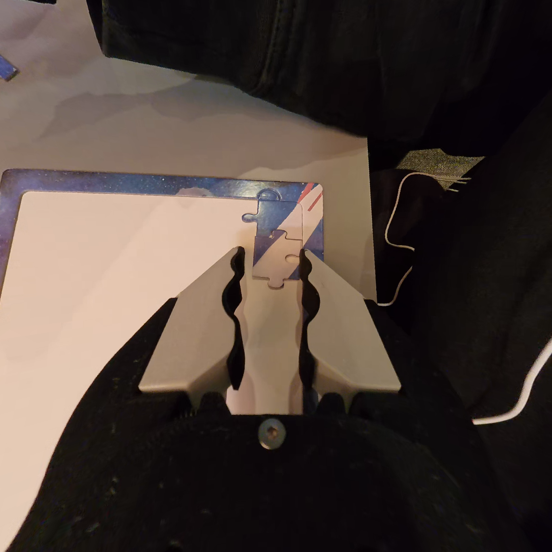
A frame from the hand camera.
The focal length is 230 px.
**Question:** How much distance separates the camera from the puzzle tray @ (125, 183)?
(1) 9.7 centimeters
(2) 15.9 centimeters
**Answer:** (2) 15.9 centimeters

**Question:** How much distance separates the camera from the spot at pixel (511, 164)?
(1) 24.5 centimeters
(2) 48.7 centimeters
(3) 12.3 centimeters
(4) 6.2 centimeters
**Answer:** (3) 12.3 centimeters

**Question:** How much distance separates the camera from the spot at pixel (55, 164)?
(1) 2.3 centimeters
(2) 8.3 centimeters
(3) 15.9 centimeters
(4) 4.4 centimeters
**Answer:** (3) 15.9 centimeters

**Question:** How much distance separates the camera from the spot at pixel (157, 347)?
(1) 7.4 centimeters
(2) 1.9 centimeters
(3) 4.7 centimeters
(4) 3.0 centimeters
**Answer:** (1) 7.4 centimeters

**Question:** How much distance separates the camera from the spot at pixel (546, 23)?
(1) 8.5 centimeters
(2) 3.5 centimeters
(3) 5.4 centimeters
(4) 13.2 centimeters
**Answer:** (4) 13.2 centimeters

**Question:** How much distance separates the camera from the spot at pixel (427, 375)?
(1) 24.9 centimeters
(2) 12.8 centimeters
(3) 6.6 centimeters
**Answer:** (3) 6.6 centimeters

